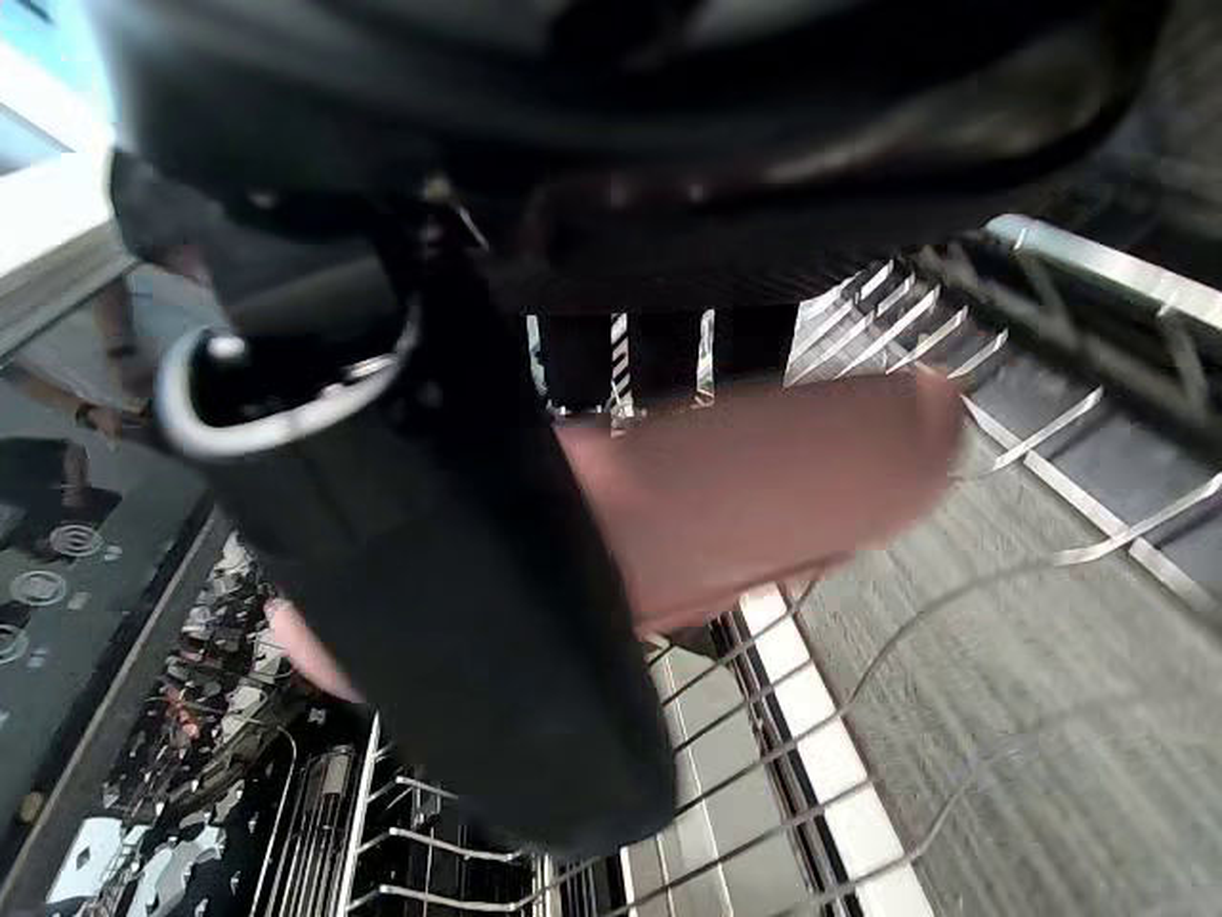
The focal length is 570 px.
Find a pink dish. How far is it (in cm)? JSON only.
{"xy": [766, 488], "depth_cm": 8.0}
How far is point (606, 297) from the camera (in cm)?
6.8
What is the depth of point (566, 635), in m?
0.06
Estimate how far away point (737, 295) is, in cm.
7.5
